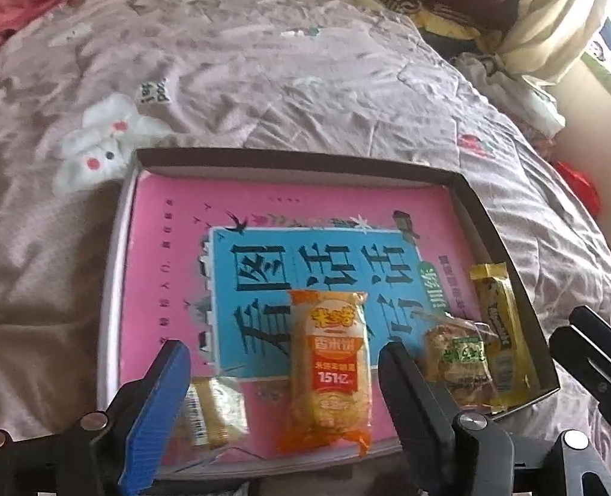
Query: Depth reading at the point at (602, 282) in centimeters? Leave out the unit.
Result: 35
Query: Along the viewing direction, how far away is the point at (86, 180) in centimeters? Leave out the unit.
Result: 25
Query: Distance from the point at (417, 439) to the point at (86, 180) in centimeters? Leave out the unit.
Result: 28
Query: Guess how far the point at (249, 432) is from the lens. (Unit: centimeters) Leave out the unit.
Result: 18
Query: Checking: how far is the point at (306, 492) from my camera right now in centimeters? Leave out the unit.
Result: 17
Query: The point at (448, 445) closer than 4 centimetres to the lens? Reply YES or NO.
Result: NO
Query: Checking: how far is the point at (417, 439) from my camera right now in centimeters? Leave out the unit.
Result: 8
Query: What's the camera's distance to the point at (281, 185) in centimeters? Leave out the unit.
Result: 31
